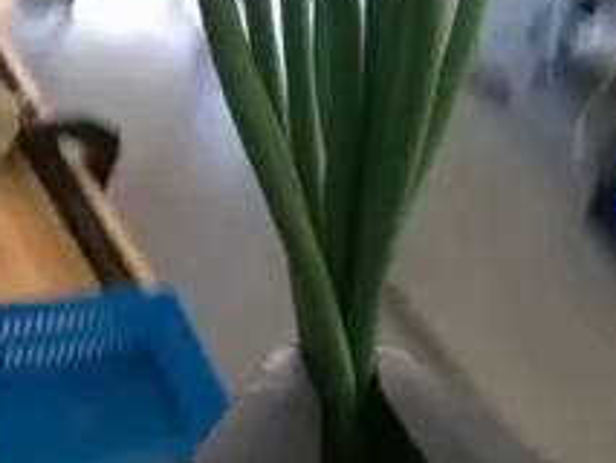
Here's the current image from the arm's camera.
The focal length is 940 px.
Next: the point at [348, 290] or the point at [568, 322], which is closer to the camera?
the point at [348, 290]
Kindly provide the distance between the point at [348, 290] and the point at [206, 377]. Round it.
0.5 m
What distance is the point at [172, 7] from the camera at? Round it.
2.9 m
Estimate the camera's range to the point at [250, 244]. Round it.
2.2 m
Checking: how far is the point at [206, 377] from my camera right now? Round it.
0.6 m
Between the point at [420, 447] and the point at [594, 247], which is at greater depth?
the point at [594, 247]
